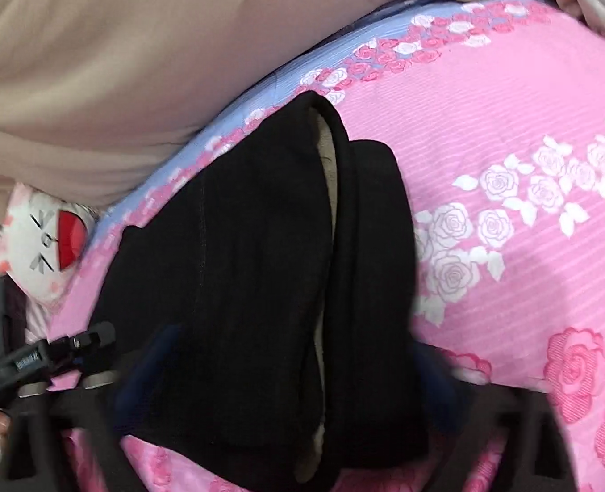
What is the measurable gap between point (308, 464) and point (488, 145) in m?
0.195

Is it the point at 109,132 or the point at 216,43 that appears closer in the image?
the point at 216,43

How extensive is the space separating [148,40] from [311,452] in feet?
1.513

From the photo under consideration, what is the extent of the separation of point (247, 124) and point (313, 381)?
0.369 meters

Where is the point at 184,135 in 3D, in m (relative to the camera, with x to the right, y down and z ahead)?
(-0.232, -0.221, 0.479)

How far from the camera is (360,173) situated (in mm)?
160

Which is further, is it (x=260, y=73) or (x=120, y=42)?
(x=260, y=73)

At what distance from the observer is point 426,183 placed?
0.146 meters

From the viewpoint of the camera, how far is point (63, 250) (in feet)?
1.942

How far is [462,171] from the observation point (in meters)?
0.136

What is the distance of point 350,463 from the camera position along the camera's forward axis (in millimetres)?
86

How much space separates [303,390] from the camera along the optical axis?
4.39 inches

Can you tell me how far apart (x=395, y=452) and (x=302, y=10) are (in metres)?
0.453

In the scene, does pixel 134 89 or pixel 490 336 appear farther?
pixel 134 89

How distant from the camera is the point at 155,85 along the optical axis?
328 mm

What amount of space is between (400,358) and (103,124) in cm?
55.2

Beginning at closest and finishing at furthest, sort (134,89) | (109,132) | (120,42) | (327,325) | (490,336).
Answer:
(490,336)
(327,325)
(120,42)
(134,89)
(109,132)

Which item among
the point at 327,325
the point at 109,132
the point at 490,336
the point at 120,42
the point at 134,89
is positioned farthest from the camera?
the point at 109,132

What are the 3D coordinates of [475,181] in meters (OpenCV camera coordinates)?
(0.096, -0.035, 0.127)

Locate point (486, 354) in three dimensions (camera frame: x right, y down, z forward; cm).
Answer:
(7.3, 4.2, 8.5)

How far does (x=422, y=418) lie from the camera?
82mm

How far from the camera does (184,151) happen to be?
0.494 meters

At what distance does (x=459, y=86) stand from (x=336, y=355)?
224 millimetres
